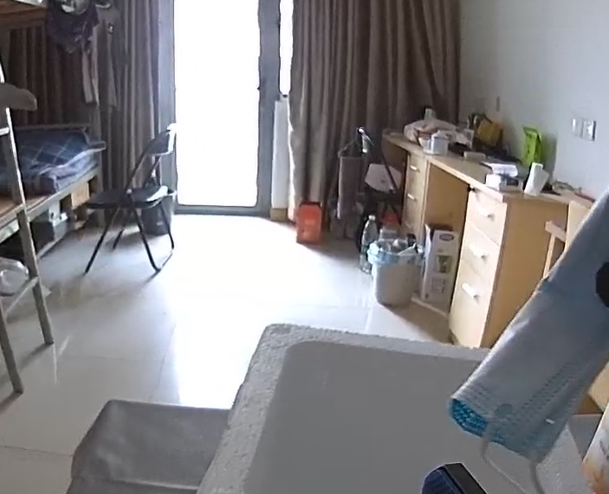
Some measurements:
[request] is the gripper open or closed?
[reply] can't tell, its jaws aren't clearly visible
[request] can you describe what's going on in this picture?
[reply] it's a dorm-like room with a bunk bed on the left, a black folding chair near a bright glass door, and wooden desks with drawers along the right wall. a bin and some boxes sit on the shiny tiled floor by the desks. up close there's a white foam box, with a light blue face mask hanging at the right.
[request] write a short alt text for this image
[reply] a blue face mask hangs near a white foam box in a sunlit dorm room with desks and a bunk bed.
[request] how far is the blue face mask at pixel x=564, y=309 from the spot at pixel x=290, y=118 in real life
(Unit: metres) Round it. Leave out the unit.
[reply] 3.5
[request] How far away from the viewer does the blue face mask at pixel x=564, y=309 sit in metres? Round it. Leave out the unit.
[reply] 0.2
